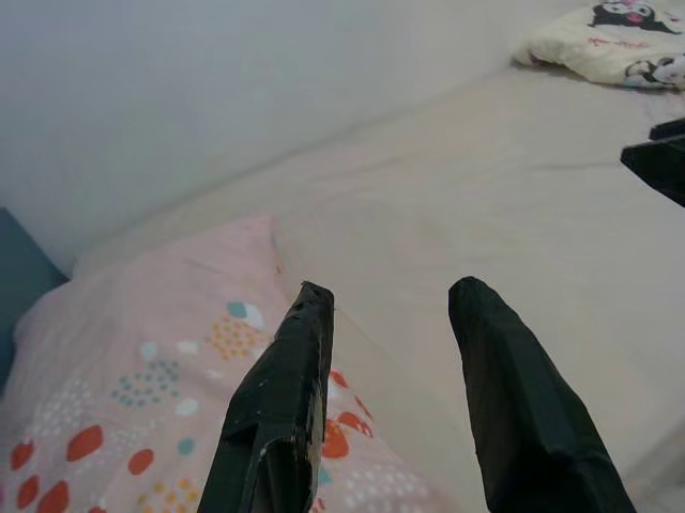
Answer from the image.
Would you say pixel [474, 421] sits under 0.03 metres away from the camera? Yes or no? no
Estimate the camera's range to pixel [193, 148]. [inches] 36.3 inches.
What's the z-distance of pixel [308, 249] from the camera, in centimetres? I'd say 76.4 centimetres.
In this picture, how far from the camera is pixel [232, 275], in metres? 0.546 metres or so.
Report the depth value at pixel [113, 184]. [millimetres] Estimated at 882 millimetres.
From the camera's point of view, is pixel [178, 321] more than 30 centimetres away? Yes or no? yes
